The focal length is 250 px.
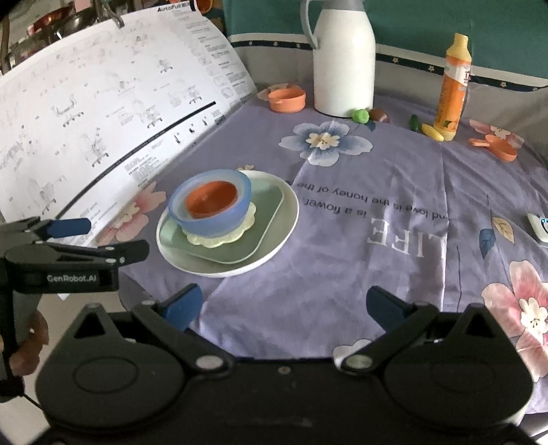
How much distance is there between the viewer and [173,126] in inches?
20.39

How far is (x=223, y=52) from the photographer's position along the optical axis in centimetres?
65.5

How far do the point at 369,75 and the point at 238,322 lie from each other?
1.776 feet

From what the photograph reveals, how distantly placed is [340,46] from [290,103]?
183 millimetres

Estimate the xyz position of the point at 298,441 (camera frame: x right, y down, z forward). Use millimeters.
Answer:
(3, 38, 33)

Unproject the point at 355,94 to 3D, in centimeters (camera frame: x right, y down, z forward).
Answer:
(16.0, -28.8, 49.4)

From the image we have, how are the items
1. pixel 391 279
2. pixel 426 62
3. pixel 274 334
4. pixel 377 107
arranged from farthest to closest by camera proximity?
pixel 377 107, pixel 426 62, pixel 391 279, pixel 274 334

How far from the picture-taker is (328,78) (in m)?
0.49

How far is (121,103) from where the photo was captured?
432 mm

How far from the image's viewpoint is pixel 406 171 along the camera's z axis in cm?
37.9

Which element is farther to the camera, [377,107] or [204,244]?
[377,107]

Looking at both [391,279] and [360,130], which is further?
[360,130]

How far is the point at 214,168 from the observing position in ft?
1.42

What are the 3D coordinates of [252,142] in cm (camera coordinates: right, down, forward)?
(-6.0, -16.3, 48.1)

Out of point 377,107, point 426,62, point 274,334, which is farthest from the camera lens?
point 377,107

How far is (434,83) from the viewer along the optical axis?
461 mm

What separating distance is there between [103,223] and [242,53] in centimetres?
67.9

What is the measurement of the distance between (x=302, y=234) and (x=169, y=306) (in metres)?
0.22

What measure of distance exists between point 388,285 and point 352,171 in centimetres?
20.4

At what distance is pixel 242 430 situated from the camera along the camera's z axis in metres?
0.04

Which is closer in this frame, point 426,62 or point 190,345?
point 190,345

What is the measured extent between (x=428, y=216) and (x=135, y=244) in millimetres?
346

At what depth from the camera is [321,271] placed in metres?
0.27
